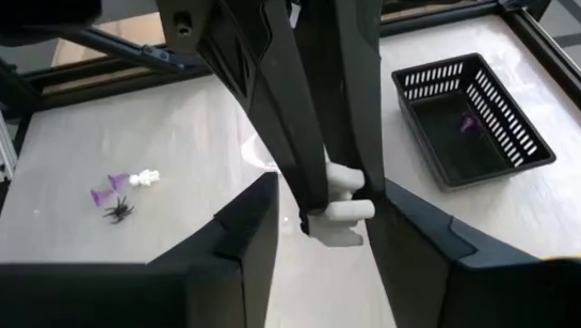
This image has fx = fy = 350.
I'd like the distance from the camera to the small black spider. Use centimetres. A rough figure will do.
41
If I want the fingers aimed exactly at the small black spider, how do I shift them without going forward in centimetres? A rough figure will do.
left 22 / down 17
